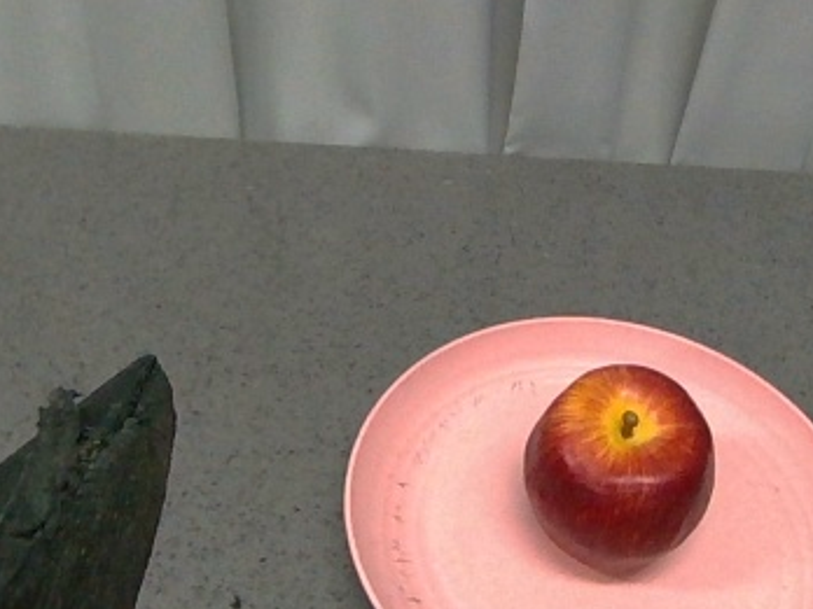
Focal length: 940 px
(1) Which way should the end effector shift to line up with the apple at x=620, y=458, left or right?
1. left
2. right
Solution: 2. right
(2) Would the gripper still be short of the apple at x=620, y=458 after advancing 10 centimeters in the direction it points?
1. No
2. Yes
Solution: 2. Yes
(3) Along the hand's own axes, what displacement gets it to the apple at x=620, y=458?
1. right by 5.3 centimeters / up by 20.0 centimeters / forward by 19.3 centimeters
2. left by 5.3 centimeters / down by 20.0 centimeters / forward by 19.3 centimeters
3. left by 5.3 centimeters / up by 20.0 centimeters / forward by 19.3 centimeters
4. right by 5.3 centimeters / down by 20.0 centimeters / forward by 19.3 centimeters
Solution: 4. right by 5.3 centimeters / down by 20.0 centimeters / forward by 19.3 centimeters
